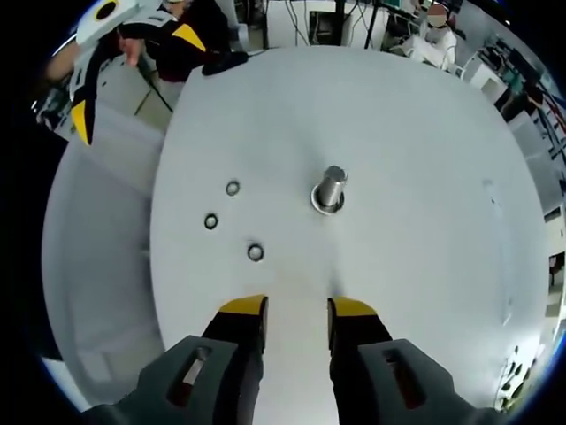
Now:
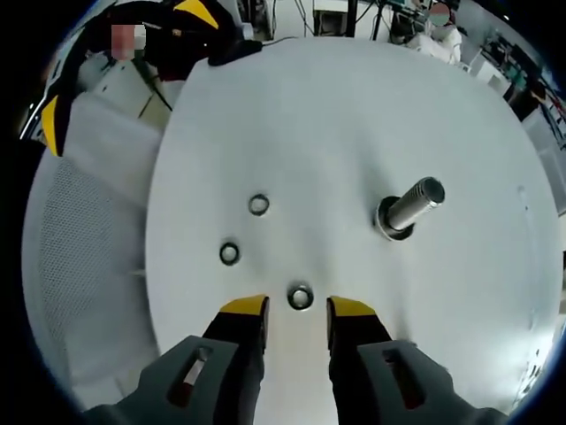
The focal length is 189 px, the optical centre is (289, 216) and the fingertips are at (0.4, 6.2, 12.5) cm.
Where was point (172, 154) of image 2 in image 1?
[172, 153]
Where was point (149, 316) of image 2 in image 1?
[151, 294]
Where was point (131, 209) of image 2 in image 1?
[137, 197]
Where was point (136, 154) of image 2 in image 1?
[141, 152]
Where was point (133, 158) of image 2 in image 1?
[138, 155]
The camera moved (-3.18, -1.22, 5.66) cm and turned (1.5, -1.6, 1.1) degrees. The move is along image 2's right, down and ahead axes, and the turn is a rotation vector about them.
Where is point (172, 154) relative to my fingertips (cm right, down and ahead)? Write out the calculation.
Same point in image 1: (172, 153)
Lens distortion: too large to triangulate
Depth by eye ≈ 18.5 cm
Right of the camera ≈ -14.1 cm
Down from the camera ≈ -7.4 cm
Offset = (right, down, depth) - fingertips = (-14.1, -7.4, 18.5) - (0.4, 6.2, 12.5) = (-14.5, -13.6, 6.0) cm
Between the fingers? no
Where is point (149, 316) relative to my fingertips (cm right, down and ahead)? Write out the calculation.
Same point in image 1: (151, 294)
Lens distortion: too large to triangulate
Depth by eye ≈ 13.3 cm
Right of the camera ≈ -14.5 cm
Down from the camera ≈ 10.3 cm
Offset = (right, down, depth) - fingertips = (-14.5, 10.3, 13.3) - (0.4, 6.2, 12.5) = (-14.9, 4.1, 0.8) cm
Between the fingers? no
